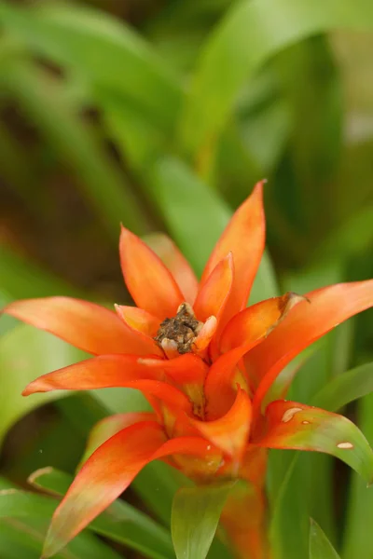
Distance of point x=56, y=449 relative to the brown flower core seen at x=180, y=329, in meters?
~0.257 m
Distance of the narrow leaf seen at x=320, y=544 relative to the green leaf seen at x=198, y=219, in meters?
~0.194 m
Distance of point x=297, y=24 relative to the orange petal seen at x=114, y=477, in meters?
~0.275 m
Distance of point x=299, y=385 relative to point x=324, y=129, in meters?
~0.208 m
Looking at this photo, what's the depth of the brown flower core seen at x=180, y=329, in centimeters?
31.6 cm.
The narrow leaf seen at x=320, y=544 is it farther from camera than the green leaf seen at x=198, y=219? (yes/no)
no
